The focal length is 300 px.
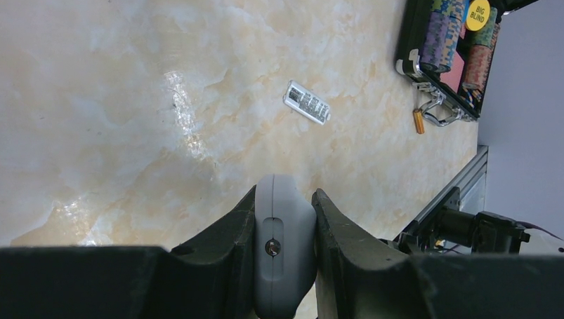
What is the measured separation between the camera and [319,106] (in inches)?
12.27

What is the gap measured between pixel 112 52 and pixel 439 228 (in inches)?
23.35

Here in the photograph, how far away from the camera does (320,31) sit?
11.96 inches

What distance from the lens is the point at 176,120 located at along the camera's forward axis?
0.221m

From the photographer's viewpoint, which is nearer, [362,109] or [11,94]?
[11,94]

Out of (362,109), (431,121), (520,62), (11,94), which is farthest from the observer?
(520,62)

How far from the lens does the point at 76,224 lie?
0.190 metres

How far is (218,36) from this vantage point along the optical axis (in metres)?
0.232

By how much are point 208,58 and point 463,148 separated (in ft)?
2.035

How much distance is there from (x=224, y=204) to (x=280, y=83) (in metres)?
0.121

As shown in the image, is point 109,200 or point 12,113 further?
point 109,200

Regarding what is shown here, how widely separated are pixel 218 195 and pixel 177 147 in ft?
0.179

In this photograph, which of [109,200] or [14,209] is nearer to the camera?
[14,209]

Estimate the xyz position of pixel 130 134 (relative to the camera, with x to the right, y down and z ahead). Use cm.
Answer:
(-10.1, -1.7, 20.2)

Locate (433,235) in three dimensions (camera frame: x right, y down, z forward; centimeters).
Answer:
(28.8, 14.5, 57.2)

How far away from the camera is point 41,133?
0.562 feet

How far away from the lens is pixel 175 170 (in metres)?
0.227

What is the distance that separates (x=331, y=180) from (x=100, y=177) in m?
0.238

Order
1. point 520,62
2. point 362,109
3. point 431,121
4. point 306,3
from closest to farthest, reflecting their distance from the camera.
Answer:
point 306,3 < point 362,109 < point 431,121 < point 520,62

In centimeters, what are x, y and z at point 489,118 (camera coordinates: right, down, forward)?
(51.6, -10.3, 73.7)

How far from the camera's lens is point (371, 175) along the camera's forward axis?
1.359 ft

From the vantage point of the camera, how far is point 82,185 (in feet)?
0.619

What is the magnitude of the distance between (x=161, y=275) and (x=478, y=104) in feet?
2.189
